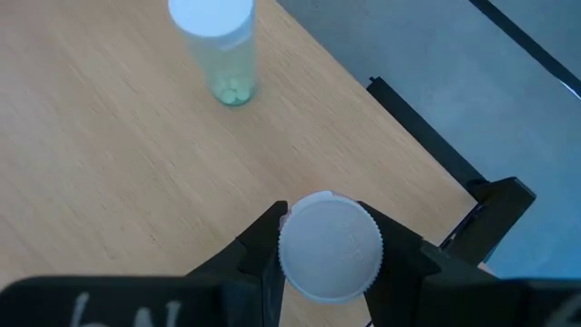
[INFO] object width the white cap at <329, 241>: 0.027 m
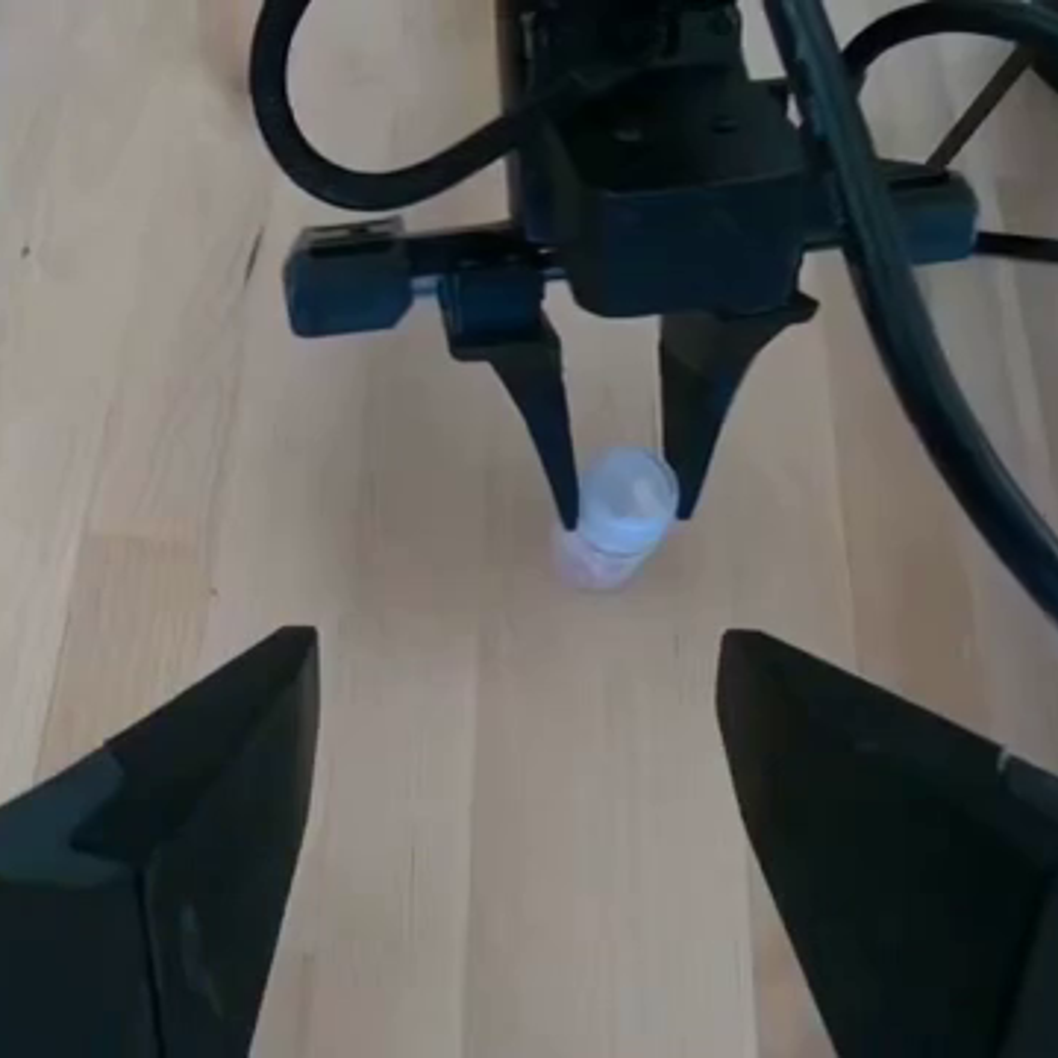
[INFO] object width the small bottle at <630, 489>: 0.026 m
